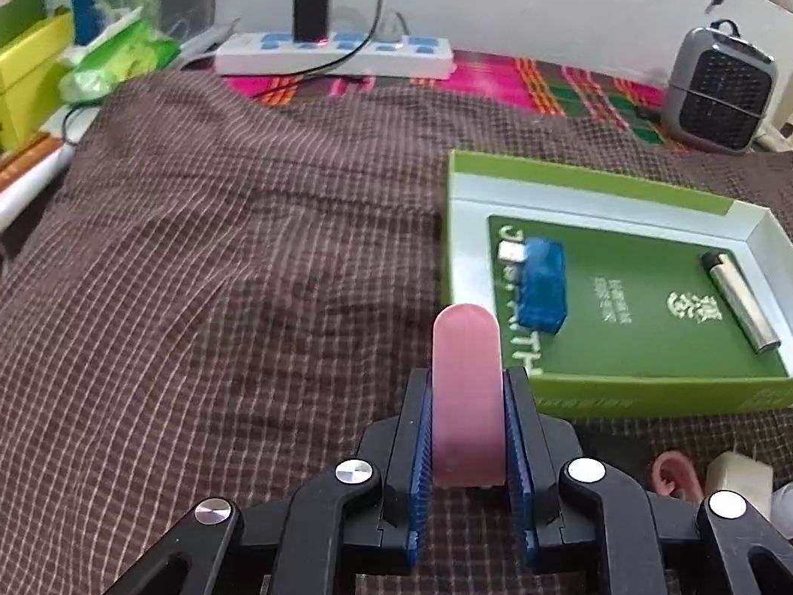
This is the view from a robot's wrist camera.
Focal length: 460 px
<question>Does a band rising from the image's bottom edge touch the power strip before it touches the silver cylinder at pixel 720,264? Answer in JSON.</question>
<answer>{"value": "no"}</answer>
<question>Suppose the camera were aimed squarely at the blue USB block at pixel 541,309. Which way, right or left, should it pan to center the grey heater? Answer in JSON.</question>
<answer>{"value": "right"}</answer>
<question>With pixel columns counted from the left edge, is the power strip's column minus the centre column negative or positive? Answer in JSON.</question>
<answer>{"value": "negative"}</answer>
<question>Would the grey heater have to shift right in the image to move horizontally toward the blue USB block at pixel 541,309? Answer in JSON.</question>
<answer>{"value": "no"}</answer>
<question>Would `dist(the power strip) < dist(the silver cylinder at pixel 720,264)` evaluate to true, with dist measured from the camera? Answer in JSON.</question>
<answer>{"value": "no"}</answer>
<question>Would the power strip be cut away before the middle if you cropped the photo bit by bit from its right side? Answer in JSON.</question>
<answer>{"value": "no"}</answer>
